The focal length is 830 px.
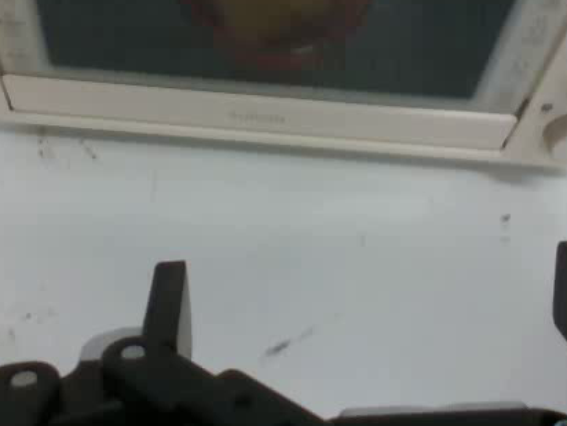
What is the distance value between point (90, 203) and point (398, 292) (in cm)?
24.7

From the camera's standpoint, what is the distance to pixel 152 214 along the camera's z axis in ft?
2.125

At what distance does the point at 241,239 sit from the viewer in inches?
25.19

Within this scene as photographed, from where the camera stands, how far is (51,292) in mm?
601

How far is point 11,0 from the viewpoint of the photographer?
1.862ft

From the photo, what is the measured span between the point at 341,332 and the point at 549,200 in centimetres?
21.2

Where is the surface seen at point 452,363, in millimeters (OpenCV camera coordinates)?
(117, 104, 593)

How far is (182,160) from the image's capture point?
26.75 inches

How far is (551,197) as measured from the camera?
2.244 feet

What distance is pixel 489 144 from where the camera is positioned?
26.10 inches

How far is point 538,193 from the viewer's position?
0.685 metres

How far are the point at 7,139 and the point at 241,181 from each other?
19.9 cm

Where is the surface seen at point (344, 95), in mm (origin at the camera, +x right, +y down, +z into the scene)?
(47, -89, 632)

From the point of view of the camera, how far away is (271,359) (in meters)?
0.583

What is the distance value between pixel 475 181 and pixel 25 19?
0.372 m

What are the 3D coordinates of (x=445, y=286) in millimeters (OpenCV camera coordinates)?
(119, 54, 628)

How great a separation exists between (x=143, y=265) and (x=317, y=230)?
13.6 cm

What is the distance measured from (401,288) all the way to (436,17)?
7.81 inches
